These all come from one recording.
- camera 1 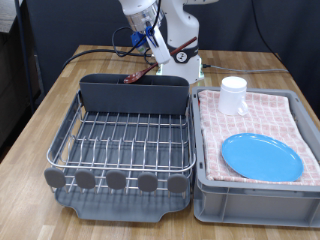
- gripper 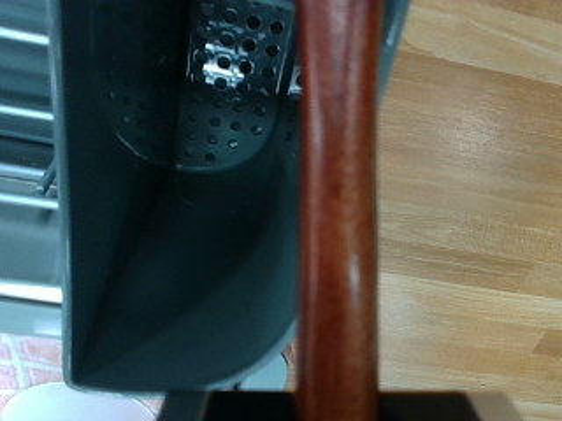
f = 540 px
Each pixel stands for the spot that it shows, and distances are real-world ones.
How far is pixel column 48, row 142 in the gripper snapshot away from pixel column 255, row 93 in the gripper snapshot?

4 inches

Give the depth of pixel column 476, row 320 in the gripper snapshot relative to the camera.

14 inches

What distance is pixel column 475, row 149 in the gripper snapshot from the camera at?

11 inches

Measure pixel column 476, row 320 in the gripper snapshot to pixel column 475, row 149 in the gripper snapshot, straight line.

5 inches

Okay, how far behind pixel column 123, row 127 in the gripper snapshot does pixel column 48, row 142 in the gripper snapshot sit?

3 inches

